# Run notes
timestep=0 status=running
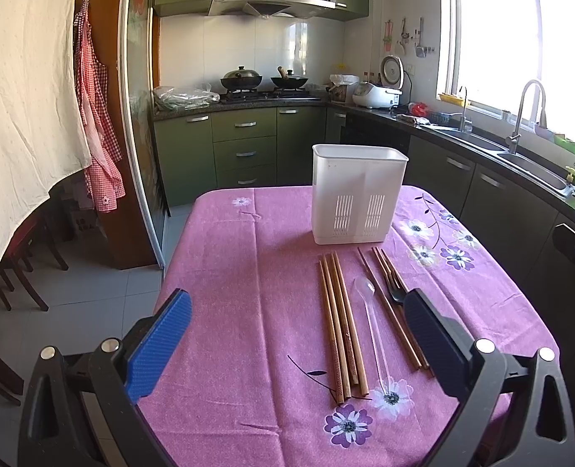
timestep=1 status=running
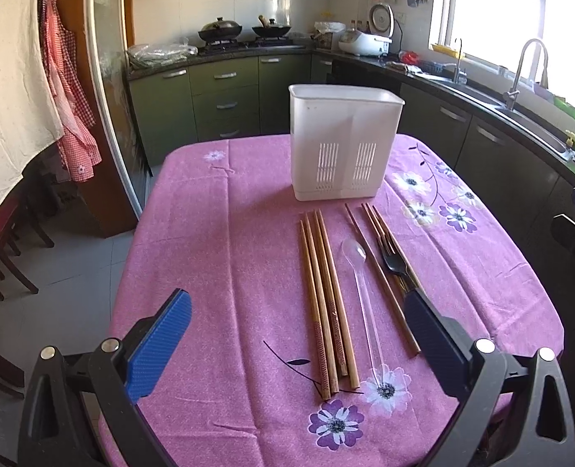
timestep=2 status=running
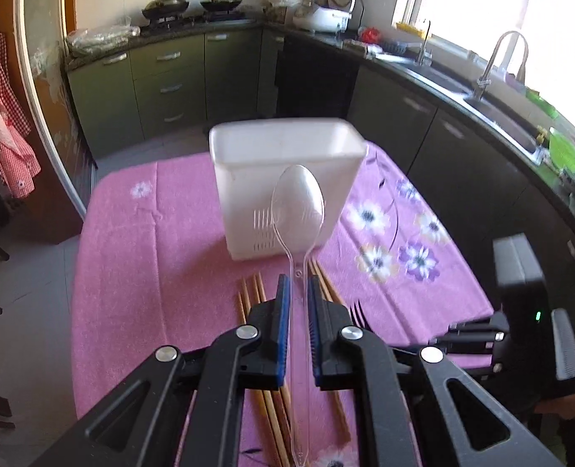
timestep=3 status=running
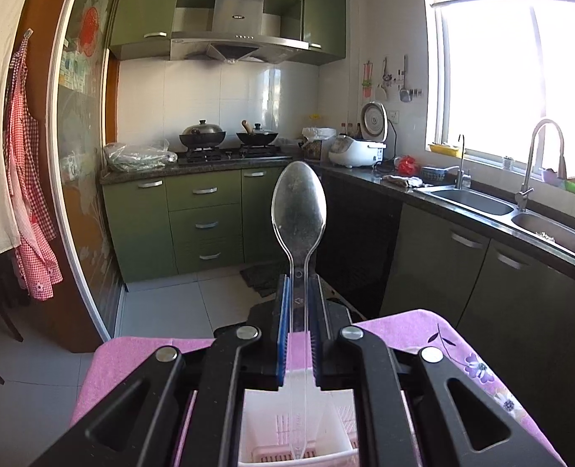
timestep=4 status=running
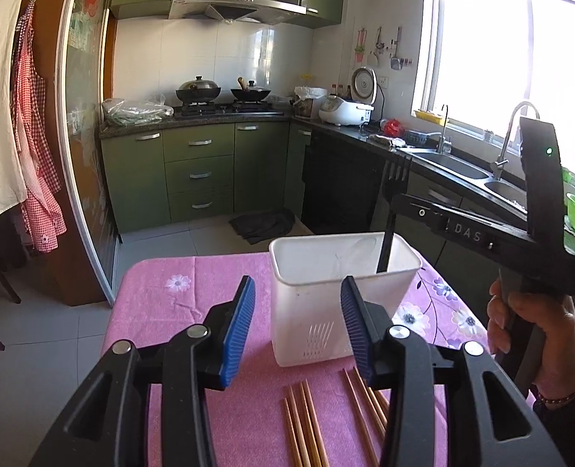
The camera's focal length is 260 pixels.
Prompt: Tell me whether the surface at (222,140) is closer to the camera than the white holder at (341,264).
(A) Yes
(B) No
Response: (B)

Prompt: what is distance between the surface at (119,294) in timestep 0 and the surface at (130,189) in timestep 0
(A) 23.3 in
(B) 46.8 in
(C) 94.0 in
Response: (A)

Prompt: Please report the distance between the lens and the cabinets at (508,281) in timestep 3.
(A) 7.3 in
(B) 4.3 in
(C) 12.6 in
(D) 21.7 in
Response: (D)

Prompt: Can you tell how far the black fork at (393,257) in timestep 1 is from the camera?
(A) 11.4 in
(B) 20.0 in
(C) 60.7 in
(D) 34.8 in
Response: (A)

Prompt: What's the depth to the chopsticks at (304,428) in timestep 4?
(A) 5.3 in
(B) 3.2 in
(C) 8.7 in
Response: (C)

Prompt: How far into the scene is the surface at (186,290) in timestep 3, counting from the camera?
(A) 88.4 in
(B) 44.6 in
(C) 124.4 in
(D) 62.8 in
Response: (D)

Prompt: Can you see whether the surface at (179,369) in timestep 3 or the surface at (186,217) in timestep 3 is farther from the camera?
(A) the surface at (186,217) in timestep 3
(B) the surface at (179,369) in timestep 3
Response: (A)

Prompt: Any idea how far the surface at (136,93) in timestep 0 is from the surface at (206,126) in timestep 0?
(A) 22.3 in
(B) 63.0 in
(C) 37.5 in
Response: (A)

